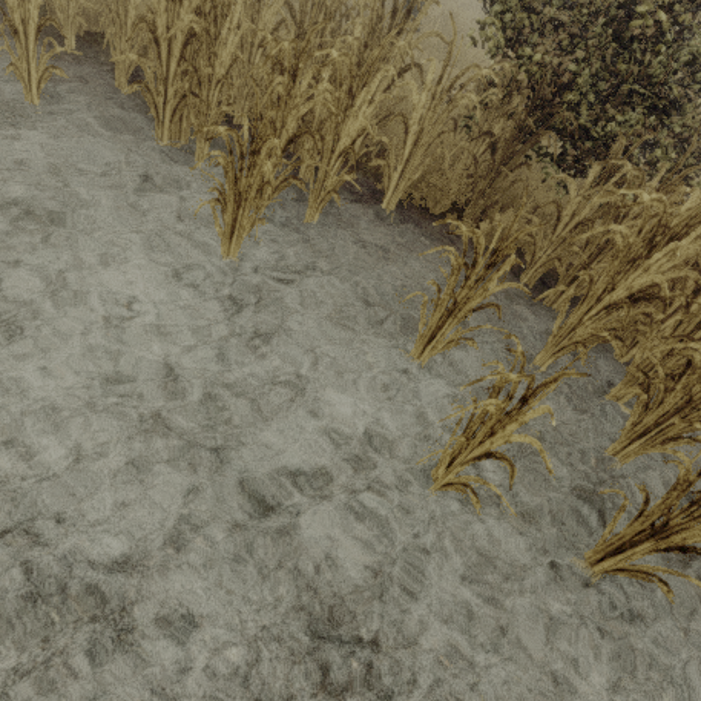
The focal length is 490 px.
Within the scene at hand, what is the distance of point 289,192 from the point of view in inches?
197

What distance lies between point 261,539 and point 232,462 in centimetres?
47

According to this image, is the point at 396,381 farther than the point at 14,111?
No

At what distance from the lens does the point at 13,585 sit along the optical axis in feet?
6.32

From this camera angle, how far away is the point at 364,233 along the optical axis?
4.94 meters

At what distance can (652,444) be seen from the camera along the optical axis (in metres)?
3.66

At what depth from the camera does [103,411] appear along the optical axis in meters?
2.63

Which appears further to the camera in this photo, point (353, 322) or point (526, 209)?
point (526, 209)

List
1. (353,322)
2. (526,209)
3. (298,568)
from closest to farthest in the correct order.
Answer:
1. (298,568)
2. (353,322)
3. (526,209)

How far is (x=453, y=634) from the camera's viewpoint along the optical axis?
2531 mm

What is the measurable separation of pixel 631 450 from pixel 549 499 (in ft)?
2.81

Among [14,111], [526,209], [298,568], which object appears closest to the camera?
[298,568]

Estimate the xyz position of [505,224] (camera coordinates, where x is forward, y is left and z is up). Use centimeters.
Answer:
(552, -162, 133)

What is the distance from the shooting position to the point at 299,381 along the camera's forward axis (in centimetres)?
333

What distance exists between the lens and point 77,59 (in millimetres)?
5350

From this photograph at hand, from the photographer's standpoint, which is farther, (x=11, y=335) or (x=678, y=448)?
(x=678, y=448)

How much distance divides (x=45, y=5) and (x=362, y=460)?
7.07m

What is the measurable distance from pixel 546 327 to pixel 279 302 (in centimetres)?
267

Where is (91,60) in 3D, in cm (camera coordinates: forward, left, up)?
(545, 297, 329)

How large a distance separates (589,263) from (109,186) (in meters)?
4.36

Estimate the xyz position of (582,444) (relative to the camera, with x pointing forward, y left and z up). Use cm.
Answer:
(395, -175, -73)

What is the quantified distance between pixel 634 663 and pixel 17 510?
3.33m

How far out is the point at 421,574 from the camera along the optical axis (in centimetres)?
270
